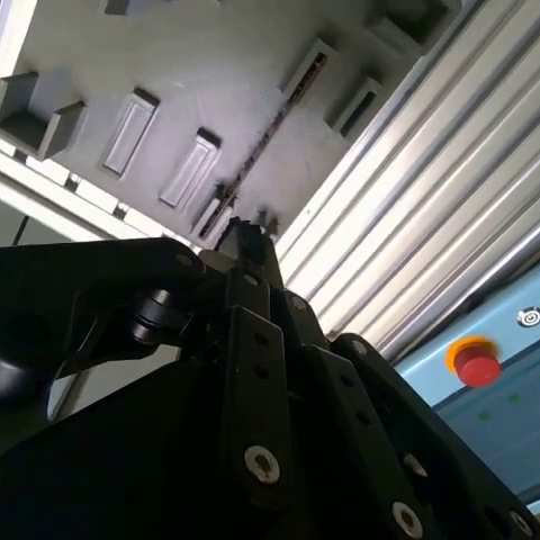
the red button at (476, 365) est. width = 2.9 centimeters
the red button at (476, 365) camera depth = 31.5 centimeters
